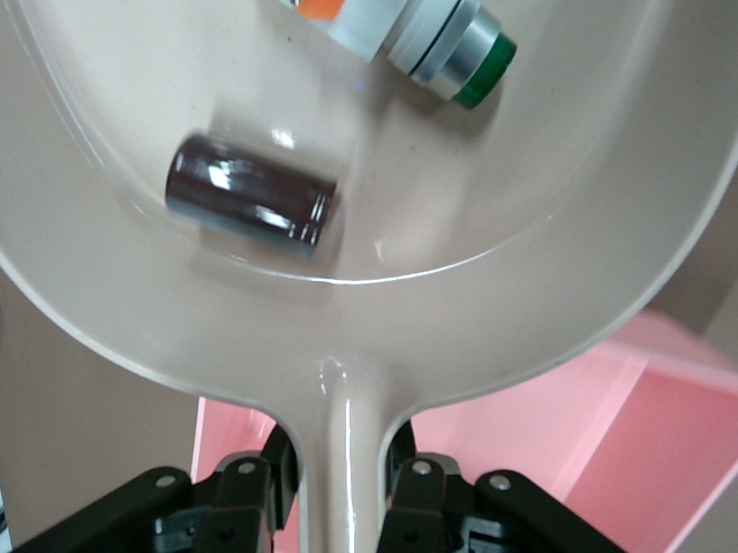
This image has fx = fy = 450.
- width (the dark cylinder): 2.8 centimeters
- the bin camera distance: 32.8 centimeters
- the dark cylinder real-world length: 5.7 centimeters
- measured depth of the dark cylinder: 16.1 centimeters
